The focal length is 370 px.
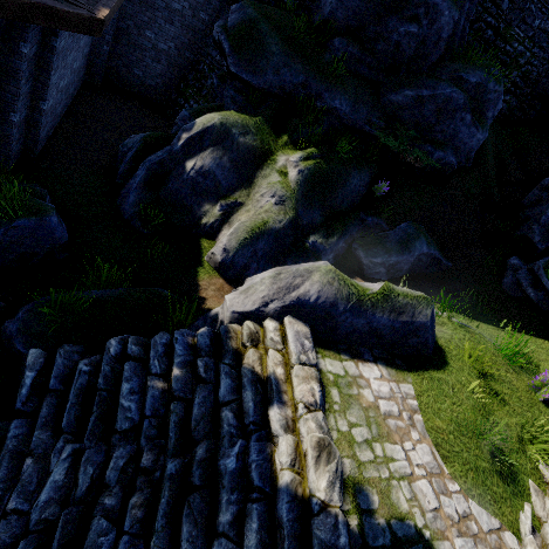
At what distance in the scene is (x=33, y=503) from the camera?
4519mm

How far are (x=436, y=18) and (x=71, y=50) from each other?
1071 centimetres

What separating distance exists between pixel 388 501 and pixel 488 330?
7050 mm

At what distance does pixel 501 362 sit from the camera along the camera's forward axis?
752cm

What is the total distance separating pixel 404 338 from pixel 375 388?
46.8 inches

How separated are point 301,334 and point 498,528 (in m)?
3.72

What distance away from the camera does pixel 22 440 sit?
198 inches

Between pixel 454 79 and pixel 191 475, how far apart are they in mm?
14129

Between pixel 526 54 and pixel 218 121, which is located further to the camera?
pixel 526 54

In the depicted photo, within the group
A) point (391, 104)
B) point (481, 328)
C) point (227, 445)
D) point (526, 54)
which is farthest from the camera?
point (526, 54)

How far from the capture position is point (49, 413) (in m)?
5.18

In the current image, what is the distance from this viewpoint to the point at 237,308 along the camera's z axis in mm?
5925

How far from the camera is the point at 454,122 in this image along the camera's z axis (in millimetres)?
12218

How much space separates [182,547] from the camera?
13.2ft

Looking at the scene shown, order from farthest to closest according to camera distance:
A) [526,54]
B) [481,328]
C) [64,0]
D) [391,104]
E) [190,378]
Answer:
[526,54]
[391,104]
[481,328]
[64,0]
[190,378]

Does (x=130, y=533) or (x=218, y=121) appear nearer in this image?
(x=130, y=533)

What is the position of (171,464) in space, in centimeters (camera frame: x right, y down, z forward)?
(-118, 219, 459)

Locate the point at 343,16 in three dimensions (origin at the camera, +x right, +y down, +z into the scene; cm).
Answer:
(224, -828, 1138)

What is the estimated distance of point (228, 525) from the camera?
4152 mm

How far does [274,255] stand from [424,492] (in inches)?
243

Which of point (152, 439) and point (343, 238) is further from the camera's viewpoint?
point (343, 238)

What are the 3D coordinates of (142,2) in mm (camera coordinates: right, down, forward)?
(-4657, -9645, 12841)

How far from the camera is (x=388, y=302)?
6.24 m
